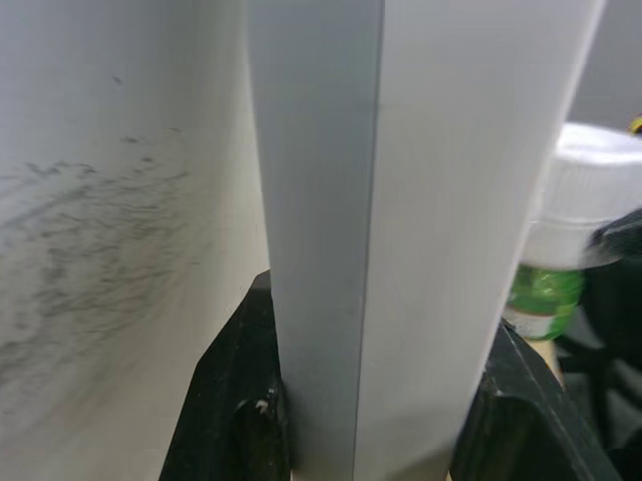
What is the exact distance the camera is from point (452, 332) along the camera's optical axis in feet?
0.18

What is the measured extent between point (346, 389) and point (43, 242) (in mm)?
71

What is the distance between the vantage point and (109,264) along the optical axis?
0.10 metres

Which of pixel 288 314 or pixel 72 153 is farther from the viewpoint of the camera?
pixel 72 153

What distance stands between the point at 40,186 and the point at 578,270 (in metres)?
0.18

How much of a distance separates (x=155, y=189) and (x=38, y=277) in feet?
0.12

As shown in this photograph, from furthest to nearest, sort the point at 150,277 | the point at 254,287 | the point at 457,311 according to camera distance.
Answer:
the point at 150,277
the point at 254,287
the point at 457,311

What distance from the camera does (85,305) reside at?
0.332 ft

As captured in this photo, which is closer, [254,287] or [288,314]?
[288,314]

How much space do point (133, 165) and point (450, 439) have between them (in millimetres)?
92

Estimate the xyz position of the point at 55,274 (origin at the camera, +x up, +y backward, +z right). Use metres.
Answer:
(-0.009, -0.090, -0.060)

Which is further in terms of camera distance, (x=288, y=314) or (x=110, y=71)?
(x=110, y=71)

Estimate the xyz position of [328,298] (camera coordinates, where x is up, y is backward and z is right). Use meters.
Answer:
(-0.008, -0.052, 0.001)

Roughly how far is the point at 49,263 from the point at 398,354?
7.8cm

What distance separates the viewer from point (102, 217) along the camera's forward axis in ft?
0.32

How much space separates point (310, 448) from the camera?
0.06 metres

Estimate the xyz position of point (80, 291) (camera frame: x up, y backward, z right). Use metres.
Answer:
(-0.014, -0.098, -0.059)

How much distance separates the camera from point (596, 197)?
14.0 centimetres

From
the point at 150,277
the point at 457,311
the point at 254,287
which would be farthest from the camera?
the point at 150,277

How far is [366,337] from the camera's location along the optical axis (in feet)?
0.17

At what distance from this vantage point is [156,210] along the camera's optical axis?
114mm

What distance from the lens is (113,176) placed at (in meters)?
0.10
